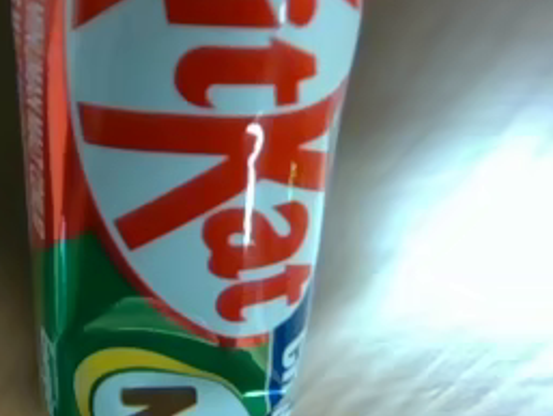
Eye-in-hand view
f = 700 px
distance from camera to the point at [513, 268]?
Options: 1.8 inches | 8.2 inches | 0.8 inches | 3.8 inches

3.8 inches

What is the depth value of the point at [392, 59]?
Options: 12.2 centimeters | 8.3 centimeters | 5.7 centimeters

8.3 centimeters

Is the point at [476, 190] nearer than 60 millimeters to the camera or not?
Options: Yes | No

No

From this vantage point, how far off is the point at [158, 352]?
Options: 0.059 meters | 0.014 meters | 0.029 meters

0.059 meters

